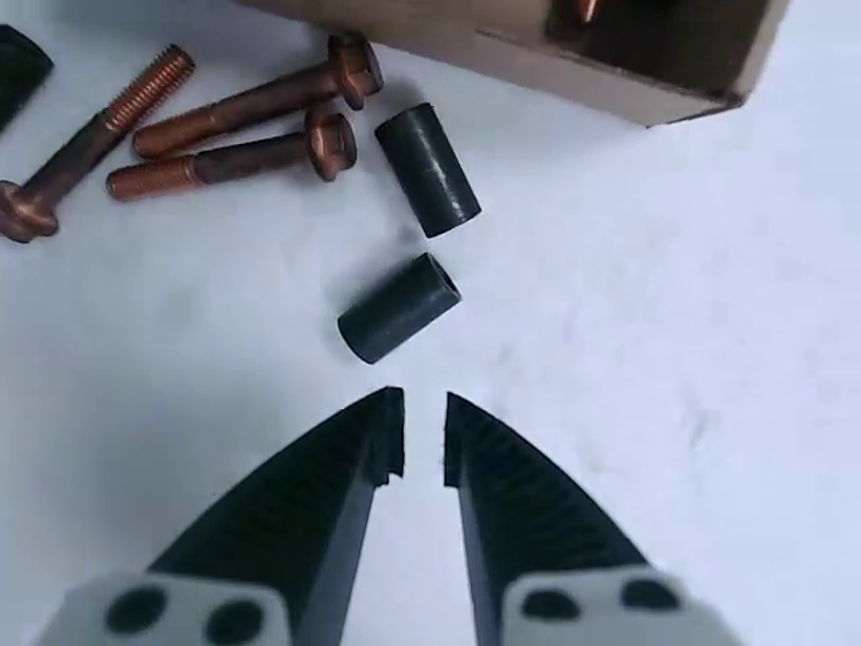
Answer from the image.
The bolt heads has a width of 1.3 centimeters.
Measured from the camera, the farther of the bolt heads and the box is the bolt heads.
